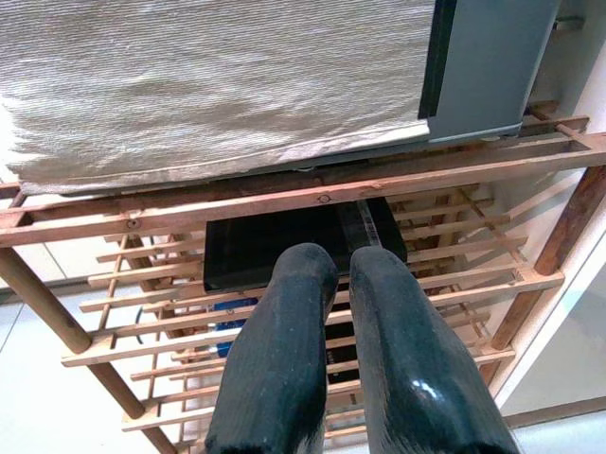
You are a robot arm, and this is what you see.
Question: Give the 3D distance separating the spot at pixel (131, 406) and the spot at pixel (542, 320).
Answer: around 61.6cm

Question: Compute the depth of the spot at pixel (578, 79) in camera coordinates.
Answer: around 41.4cm

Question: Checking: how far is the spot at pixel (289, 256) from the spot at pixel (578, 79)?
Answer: around 47.0cm

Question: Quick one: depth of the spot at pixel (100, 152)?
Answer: around 28.0cm

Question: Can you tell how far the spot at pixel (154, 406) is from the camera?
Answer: around 61.0cm

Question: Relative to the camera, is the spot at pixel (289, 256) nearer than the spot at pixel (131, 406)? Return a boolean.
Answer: true

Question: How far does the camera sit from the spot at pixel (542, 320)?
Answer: around 55.1cm

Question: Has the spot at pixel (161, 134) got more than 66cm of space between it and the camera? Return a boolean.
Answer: false

